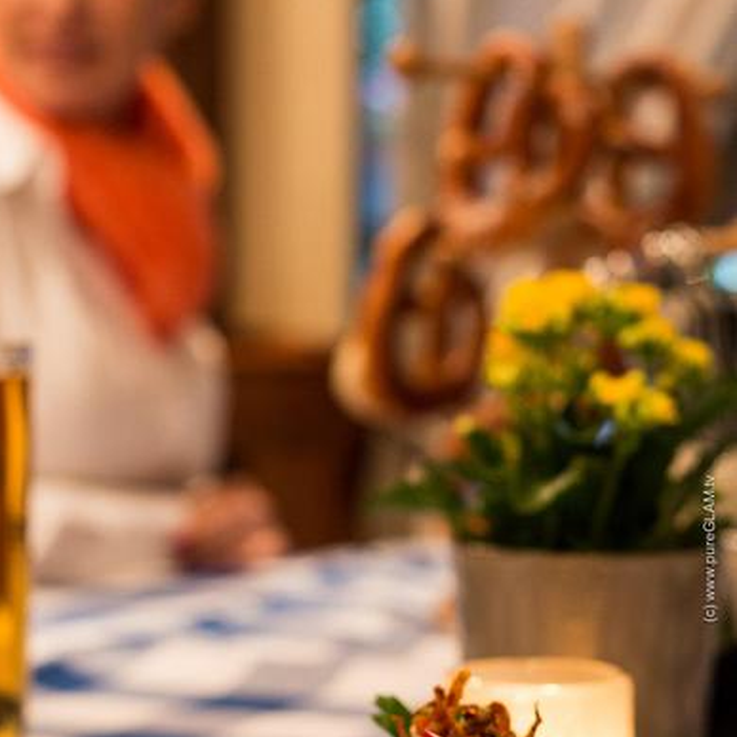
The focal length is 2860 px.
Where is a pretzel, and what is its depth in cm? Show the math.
Location: (513, 141)
Edges: (477, 244), (541, 54)
Span in pixels = √((541 − 477)² + (244 − 54)²) = 200 px
Physical span ≈ 12.2 cm
Distance = focal length × physical span ÷ span in pixels = 2860 × 12.2 ÷ 200 = 174.5 cm
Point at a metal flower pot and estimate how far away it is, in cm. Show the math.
Location: (602, 629)
Edges: (456, 547), (709, 690)
Span in pixels = √((709 − 456)² + (690 − 547)²) = 291 px
Physical span ≈ 13.3 cm
Distance = focal length × physical span ÷ span in pixels = 2860 × 13.3 ÷ 291 = 130.7 cm
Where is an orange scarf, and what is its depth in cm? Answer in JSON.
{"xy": [139, 189], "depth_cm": 263.5}
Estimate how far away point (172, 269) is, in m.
2.618
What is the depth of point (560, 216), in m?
1.635
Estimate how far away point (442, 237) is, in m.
1.726
